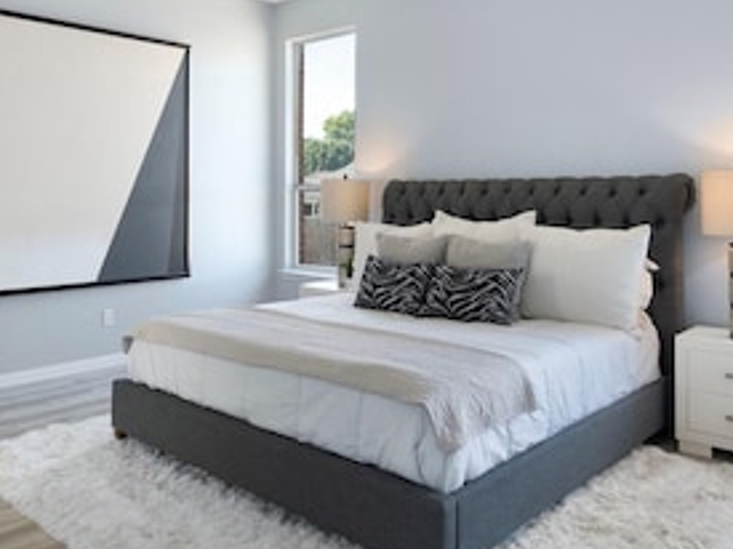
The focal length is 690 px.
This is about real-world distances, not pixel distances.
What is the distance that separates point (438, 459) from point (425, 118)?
308 cm

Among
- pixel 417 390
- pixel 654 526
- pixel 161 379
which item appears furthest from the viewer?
pixel 161 379

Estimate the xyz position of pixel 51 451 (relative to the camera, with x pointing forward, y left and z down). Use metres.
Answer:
(3.30, 1.46, 0.80)

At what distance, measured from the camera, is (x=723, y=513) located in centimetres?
273

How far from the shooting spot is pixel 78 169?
4566 millimetres

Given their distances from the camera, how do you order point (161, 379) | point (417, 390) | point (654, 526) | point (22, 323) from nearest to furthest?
1. point (417, 390)
2. point (654, 526)
3. point (161, 379)
4. point (22, 323)

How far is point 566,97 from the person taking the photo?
4031 mm

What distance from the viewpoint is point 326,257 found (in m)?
5.75

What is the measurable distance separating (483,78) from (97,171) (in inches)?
106

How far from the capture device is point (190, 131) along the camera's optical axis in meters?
5.20

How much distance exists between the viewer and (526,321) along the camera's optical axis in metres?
3.33

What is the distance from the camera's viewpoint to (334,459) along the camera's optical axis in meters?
2.41

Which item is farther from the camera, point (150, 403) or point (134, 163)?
point (134, 163)

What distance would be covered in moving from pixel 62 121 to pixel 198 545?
311 cm

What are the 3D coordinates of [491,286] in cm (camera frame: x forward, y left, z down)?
(326, -59, 4)

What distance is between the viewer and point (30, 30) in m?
4.21

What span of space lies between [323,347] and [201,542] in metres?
0.78

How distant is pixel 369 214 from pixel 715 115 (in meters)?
2.35

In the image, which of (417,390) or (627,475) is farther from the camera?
(627,475)

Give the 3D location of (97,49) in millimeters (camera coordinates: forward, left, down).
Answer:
(4530, 1841, -1557)

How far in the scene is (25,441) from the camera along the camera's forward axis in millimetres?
3421

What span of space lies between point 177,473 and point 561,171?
2681 millimetres
